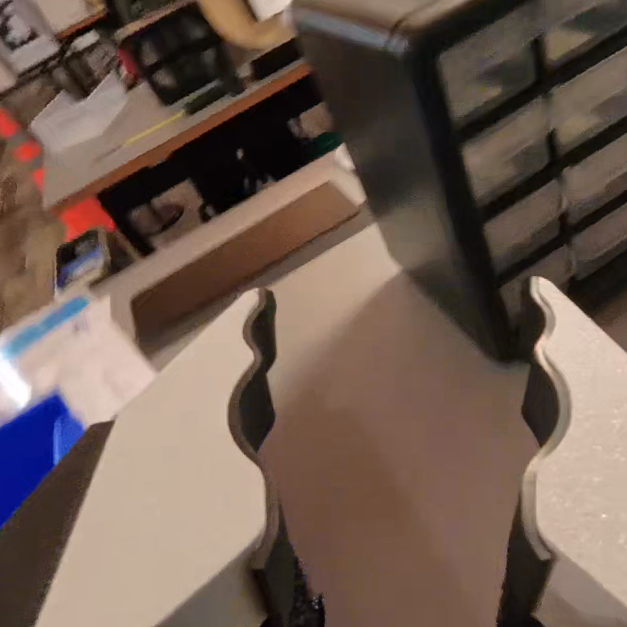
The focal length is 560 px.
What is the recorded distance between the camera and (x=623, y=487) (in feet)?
0.233

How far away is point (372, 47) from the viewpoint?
25.9cm

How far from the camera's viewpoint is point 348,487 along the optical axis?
34.6 centimetres

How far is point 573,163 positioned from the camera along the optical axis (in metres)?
0.300

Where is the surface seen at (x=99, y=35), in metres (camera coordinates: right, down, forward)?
(-1.349, -1.817, 4.163)

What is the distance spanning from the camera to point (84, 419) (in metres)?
0.520

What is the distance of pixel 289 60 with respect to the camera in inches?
69.53

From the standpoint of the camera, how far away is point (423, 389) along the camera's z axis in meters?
0.375

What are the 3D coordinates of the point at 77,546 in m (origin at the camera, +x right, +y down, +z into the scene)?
(-0.029, 0.030, 0.075)

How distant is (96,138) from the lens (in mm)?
2010

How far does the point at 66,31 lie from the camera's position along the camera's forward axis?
3.607m

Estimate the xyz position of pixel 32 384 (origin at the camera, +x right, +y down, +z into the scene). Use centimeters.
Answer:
(-26.7, 7.4, 60.4)
